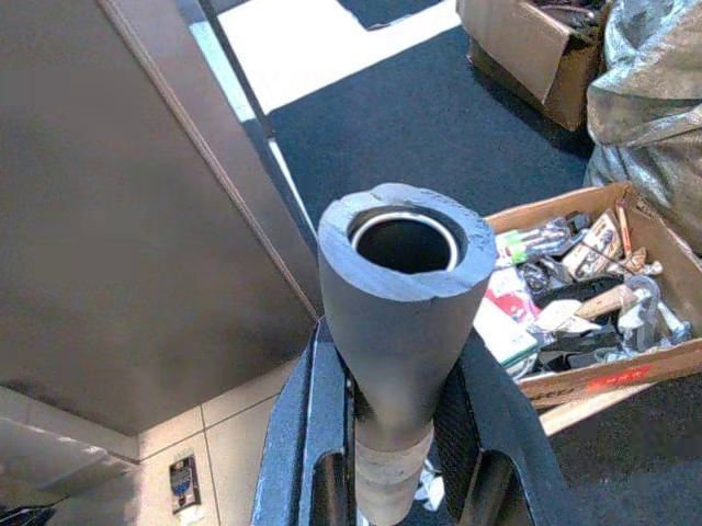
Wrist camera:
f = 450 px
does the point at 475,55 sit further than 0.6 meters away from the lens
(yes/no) Yes.
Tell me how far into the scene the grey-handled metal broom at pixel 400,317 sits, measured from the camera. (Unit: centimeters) 6.1 centimeters.
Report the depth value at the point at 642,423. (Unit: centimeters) 75.3 centimeters.
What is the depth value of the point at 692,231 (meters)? 0.809 meters.
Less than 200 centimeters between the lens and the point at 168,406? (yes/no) Yes.
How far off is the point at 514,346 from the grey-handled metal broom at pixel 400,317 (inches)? 29.1 inches.
